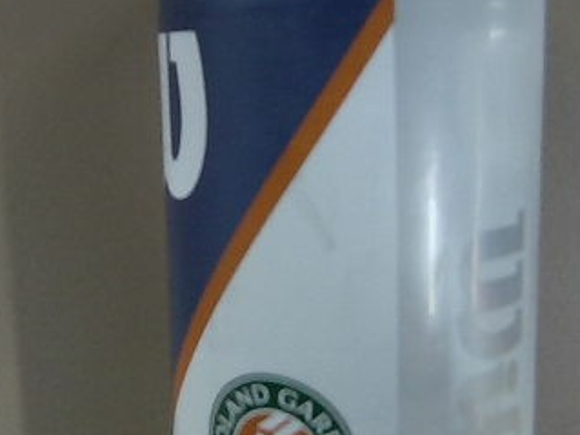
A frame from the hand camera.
Point (x=377, y=161) is how far from the camera (centimetres)? Tell me briefly.
About 14.0 centimetres.
What's the depth to point (x=84, y=197) (centimetres)? Tell me briefly.
Around 20.2 centimetres.
Find the distance between point (x=371, y=33) and the camera. [centimetres] Tell me briefly.
About 13.6 centimetres from the camera.
